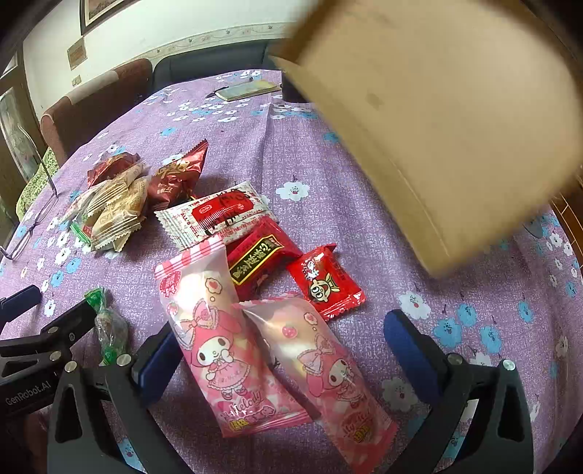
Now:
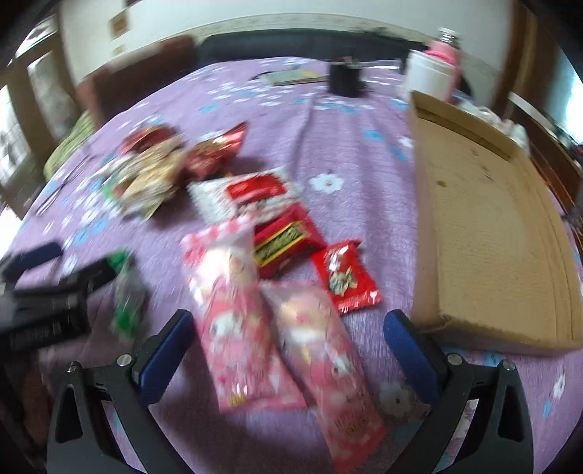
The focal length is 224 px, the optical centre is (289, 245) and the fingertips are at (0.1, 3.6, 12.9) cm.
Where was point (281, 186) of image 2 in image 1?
[248, 200]
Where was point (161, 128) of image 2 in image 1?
[123, 157]
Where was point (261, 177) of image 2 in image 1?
[226, 194]
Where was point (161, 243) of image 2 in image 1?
[136, 275]
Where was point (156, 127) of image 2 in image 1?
[118, 156]
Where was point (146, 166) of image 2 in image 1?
[111, 197]
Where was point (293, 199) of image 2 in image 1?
[262, 212]
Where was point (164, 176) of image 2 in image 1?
[130, 206]
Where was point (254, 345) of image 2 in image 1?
[246, 367]
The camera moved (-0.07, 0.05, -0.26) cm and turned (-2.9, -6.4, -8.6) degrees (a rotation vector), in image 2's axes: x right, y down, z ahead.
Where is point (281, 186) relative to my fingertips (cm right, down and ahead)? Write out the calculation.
Match in image 1: (248, 200)
Lens distortion: small
Without the rotation = (248, 200) rotated by (2.9, 6.4, 8.6) degrees = (281, 185)
Disparity in y = 185 - 186 = -1 px, too small to triangulate
Depth by eye ~ 14.6 cm
Right of the camera = (x - centre x) * depth / focal length = (281 - 289) * 14.6 / 224 = -0.5 cm
Down from the camera = (y - centre y) * depth / focal length = (186 - 245) * 14.6 / 224 = -3.8 cm
From the fingertips = (right, down, depth) - fingertips = (-0.5, -3.8, 14.6) - (0.1, 3.6, 12.9) = (-0.6, -7.4, 1.7) cm
Between the fingers? no
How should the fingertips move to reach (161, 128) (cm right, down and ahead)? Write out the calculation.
Match in image 1: (123, 157)
Lens distortion: too large to triangulate
Depth by eye ~ 21.1 cm
Right of the camera ~ -15.5 cm
Down from the camera ~ -14.0 cm
From the fingertips = (right, down, depth) - fingertips = (-15.5, -14.0, 21.1) - (0.1, 3.6, 12.9) = (-15.6, -17.6, 8.2) cm
Between the fingers? no
